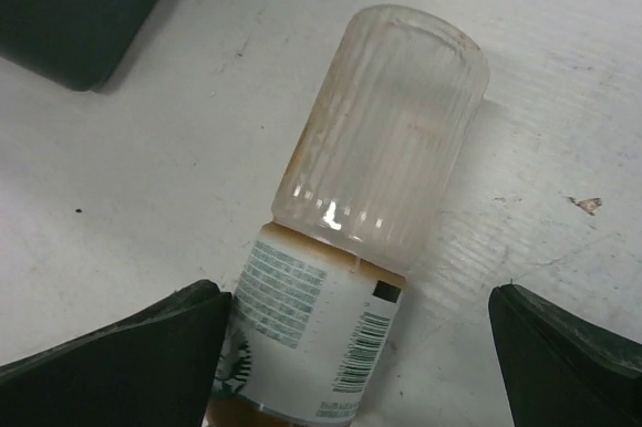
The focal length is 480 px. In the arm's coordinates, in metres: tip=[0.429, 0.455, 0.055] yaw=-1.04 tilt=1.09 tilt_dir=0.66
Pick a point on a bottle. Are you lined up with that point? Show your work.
Bottle: pixel (355, 202)
Going straight down, the gripper lands at: (357, 291)
Error right in the picture ≈ 0.003 m
Error up in the picture ≈ 0.025 m
Picture right, in the arm's axes = (cos(yaw), sin(yaw)) = (cos(-1.04), sin(-1.04)) = (0.506, -0.862)
Picture up, in the arm's axes = (-sin(yaw), cos(yaw)) = (0.862, 0.506)
Move = error right × picture right + error up × picture up = 0.003 × (0.506, -0.862) + 0.025 × (0.862, 0.506) = (0.023, 0.010) m
Target = tip + move = (0.429, 0.455) + (0.023, 0.010) = (0.452, 0.465) m
Distance to move = √(0.023² + 0.010²) = 0.025 m
Lined up (within 0.02 m)? 0.025 ≥ 0.02, so no
